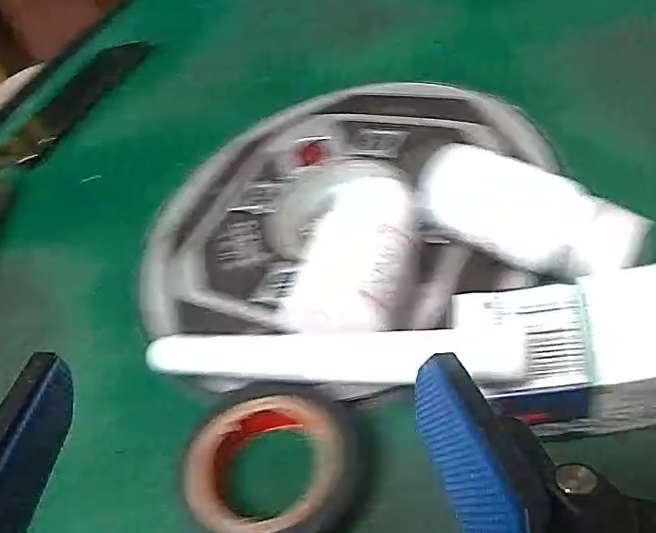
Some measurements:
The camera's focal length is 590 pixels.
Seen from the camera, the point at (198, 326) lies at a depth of 24.1 cm.
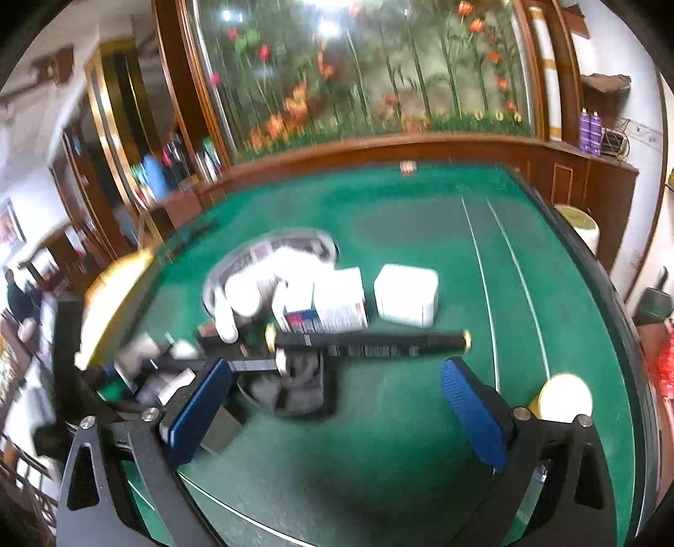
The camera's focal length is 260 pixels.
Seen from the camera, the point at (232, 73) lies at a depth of 103.9 cm.
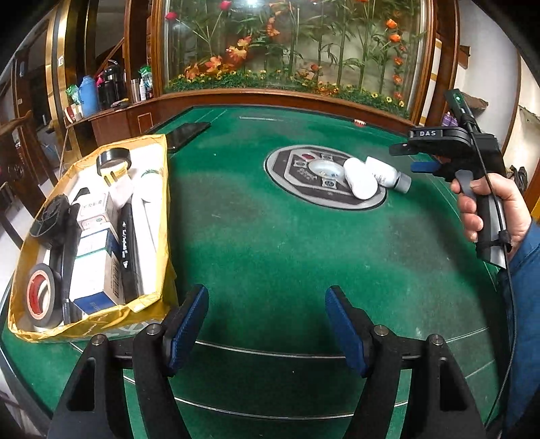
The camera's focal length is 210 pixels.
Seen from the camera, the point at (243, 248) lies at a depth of 18.4 cm.
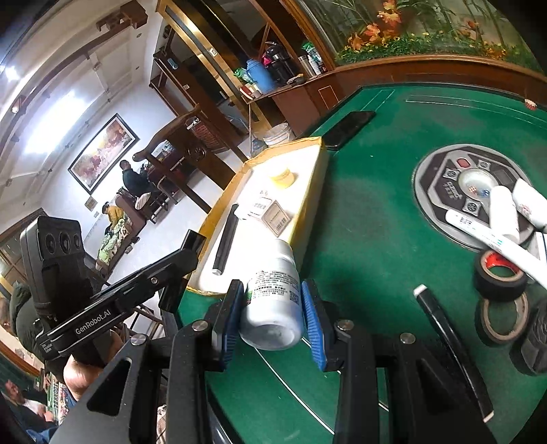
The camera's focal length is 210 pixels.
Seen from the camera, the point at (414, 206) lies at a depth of 20.3 cm.
